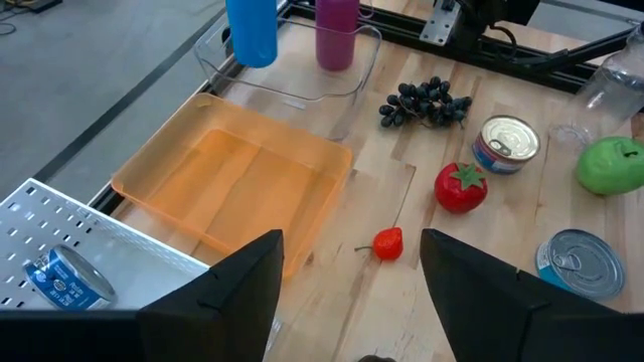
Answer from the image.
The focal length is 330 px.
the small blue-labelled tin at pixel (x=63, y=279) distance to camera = 31 cm
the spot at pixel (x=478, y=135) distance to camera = 49 cm
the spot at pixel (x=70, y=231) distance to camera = 39 cm
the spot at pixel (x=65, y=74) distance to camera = 191 cm
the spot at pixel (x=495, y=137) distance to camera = 48 cm
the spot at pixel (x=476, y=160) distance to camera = 50 cm
